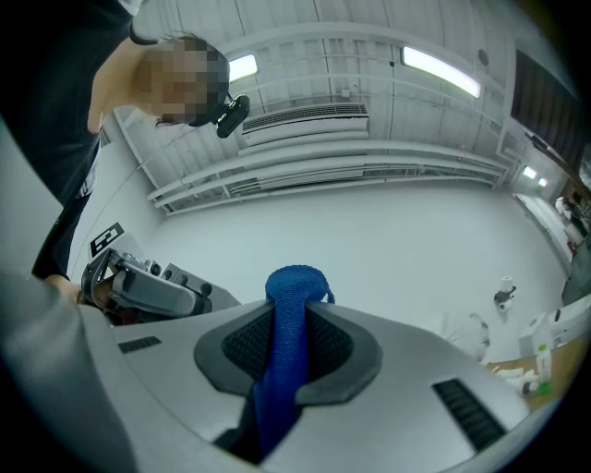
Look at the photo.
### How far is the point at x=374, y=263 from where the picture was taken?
90.0 cm

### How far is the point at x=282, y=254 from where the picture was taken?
110.8 cm

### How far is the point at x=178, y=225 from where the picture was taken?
173.6 cm

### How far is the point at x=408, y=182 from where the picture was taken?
145.5 cm

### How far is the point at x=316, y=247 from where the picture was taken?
109.3 cm

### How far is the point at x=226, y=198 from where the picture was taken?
172.2 cm

